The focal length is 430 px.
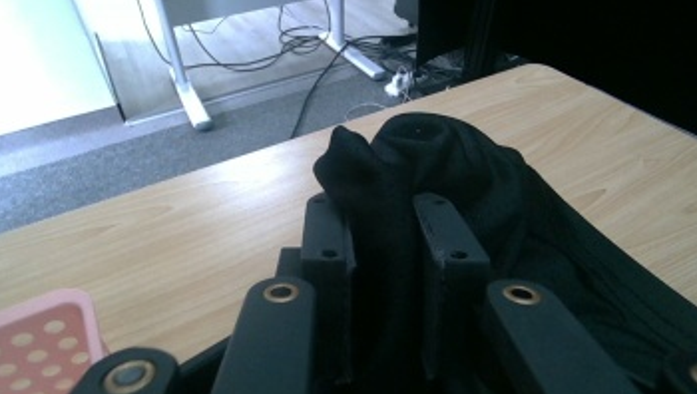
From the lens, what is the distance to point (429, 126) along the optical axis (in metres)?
0.120

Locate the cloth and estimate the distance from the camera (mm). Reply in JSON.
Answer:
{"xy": [395, 207], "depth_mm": 93}

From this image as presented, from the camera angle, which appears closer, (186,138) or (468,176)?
(468,176)

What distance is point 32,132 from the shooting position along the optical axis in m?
1.607

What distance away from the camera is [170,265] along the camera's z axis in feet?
1.114

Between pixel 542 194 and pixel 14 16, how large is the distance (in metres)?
1.732

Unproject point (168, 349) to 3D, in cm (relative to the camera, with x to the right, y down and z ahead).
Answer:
(-12.1, 10.3, 28.7)

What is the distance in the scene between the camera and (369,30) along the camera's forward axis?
223.0cm

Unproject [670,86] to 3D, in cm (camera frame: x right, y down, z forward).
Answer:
(81.4, -28.0, 110.6)

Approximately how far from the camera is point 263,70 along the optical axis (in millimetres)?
1950

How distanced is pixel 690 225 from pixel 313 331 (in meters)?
0.422

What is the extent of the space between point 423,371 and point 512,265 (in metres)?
0.042

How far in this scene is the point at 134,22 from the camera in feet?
6.982

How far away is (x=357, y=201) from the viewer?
0.095m

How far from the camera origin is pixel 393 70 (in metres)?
1.875

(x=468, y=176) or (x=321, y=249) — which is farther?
(x=468, y=176)

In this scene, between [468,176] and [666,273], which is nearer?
[468,176]

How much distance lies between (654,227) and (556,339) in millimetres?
382
